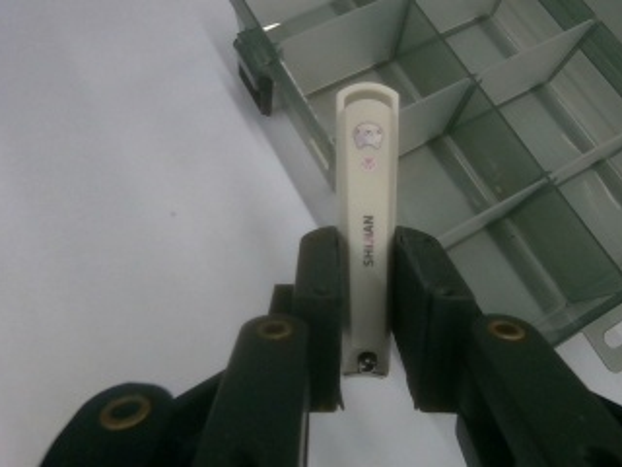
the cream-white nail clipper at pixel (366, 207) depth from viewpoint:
8 cm
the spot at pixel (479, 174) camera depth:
19 cm
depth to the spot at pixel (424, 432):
16 cm
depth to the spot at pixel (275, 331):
7 cm
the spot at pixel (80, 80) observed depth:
21 cm
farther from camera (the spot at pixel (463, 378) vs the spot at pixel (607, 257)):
The spot at pixel (607, 257)
